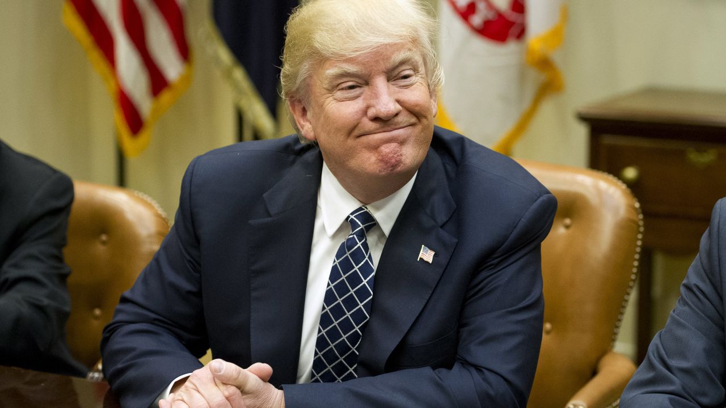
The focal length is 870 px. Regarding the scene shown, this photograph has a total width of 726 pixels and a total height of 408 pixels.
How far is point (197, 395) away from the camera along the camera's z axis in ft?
5.22

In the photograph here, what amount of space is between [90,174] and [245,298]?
127 inches

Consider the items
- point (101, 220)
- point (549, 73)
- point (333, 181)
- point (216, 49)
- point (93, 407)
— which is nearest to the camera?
point (93, 407)

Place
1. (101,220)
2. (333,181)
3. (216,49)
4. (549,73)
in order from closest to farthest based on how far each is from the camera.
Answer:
(333,181)
(101,220)
(549,73)
(216,49)

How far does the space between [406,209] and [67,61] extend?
3.23 metres

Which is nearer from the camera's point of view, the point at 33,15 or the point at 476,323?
the point at 476,323

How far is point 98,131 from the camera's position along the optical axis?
481 centimetres

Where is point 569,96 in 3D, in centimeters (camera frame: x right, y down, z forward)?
(94, -49, 396)

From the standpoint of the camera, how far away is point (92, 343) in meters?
2.49

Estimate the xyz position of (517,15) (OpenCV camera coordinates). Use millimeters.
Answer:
(609, -744, 3436)

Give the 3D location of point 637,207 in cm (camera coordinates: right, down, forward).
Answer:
(70, 1, 221)

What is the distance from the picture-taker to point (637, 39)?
3.82m

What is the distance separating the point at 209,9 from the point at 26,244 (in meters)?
2.37

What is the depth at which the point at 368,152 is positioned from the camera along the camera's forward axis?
1730 mm

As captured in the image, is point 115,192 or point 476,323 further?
point 115,192

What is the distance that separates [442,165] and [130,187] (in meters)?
3.32

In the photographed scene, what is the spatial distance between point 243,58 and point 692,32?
1999 millimetres

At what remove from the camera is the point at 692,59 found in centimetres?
374

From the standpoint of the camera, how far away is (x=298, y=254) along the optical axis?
1.87 meters

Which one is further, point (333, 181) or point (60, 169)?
point (60, 169)

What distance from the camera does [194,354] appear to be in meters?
2.02

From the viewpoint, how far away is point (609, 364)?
2127 millimetres

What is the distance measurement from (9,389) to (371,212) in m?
0.80
